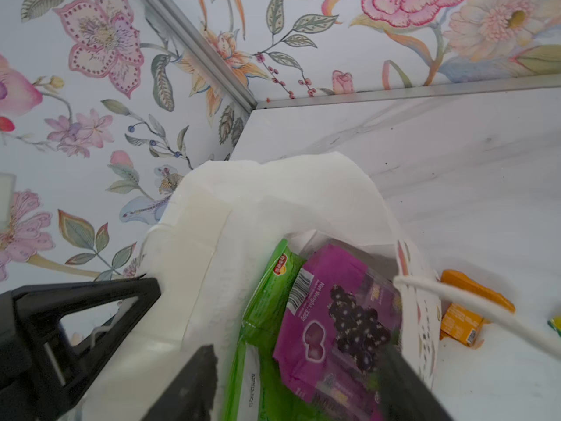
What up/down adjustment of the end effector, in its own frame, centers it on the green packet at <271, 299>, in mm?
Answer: 113 mm down
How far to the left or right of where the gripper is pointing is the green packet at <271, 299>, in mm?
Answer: 24 mm to the left
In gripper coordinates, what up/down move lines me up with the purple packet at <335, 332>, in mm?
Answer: 139 mm down
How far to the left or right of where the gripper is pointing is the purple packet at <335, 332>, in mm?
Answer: 36 mm to the right
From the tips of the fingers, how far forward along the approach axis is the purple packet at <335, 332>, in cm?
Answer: 12.9 cm
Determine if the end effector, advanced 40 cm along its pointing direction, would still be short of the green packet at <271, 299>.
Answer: No
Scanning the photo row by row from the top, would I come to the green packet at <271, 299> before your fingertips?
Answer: Yes
